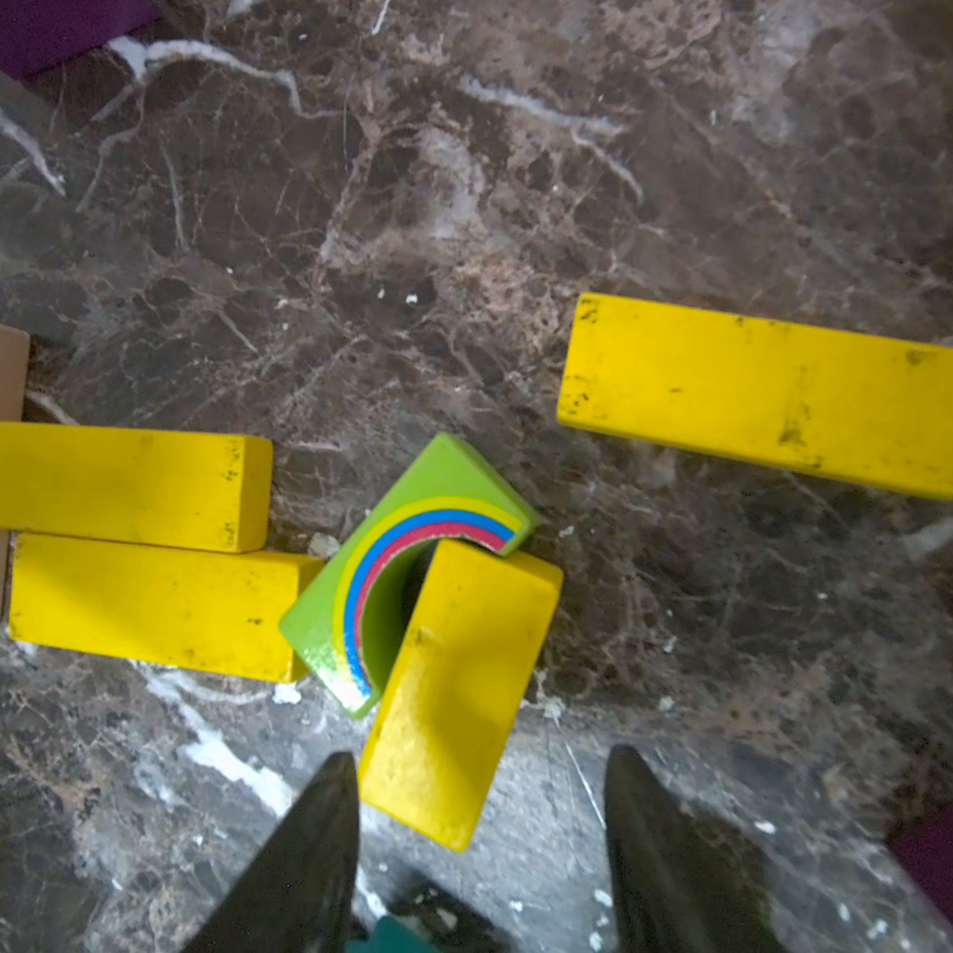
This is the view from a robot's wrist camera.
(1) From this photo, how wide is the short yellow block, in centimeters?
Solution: 2.9
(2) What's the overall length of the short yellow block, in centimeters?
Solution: 6.0
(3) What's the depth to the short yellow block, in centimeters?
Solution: 11.8
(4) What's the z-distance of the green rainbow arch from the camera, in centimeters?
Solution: 12.1
